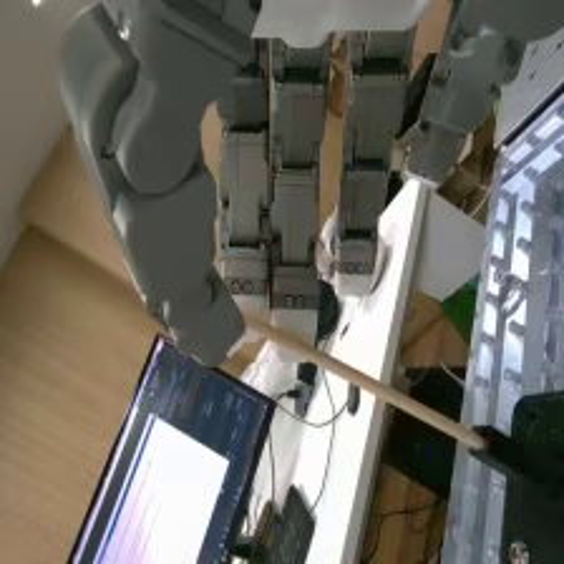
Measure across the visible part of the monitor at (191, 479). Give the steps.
Physical size ~ 32.6 cm
Edge pixels: (111, 448), (244, 500)
Size in pixels = sqrt((244 - 111)**2 + (500 - 448)**2) = 143 px
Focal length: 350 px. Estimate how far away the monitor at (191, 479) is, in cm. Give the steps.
Distance from the camera = focal length * physical size / size in pixels = 350 * 32.6 / 143 = 79.8 cm
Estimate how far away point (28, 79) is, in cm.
210.6
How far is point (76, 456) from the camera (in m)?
2.231
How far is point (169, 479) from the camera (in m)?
0.790
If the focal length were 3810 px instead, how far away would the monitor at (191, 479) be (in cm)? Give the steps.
Distance from the camera = focal length * physical size / size in pixels = 3810 * 32.6 / 143 = 868.6 cm
